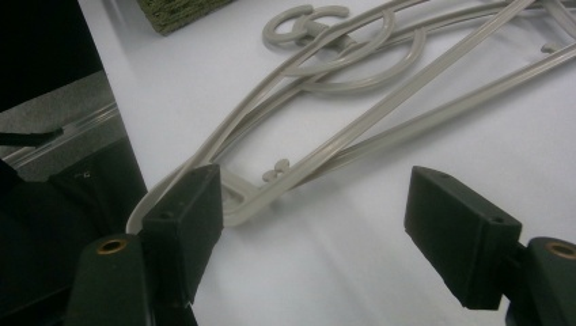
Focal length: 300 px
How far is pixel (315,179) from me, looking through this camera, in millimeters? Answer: 207
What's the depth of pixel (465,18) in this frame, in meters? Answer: 0.257
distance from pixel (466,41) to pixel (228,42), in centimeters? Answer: 21.9
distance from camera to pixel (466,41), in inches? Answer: 8.5
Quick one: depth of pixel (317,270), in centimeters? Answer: 17.4
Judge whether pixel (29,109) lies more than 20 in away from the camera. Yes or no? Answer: Yes
